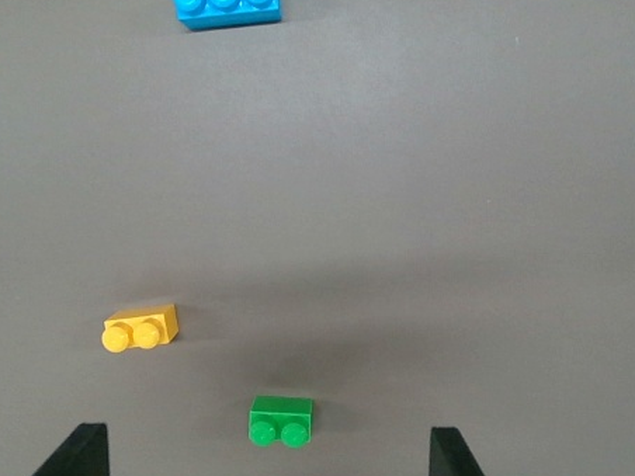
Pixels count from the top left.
what's the real distance the spot at x=375, y=113 to the spot at x=104, y=44
Give it in cm. Digits only. 27.7
Estimate how far the spot at x=233, y=434 lies from the spot at x=353, y=303 in the physical scene. Give it in cm. Digits only. 19.6
What's the depth to the spot at x=159, y=198 (cm)? Digits only. 55.3
How far back from the lens is the spot at x=233, y=434 (cm)? Digits only. 59.2
Give me the range from the camera to the spot at x=537, y=414. Give it in cm. Digits only. 58.4
Depth estimate for the spot at x=353, y=303, please. Give it in cm. Digits only. 56.7
From this vantage point, how far off is the spot at x=392, y=471 (cm)? Digits only. 59.6
From this vantage point, how far off is the spot at x=104, y=44 (cm)? Digits only. 53.1
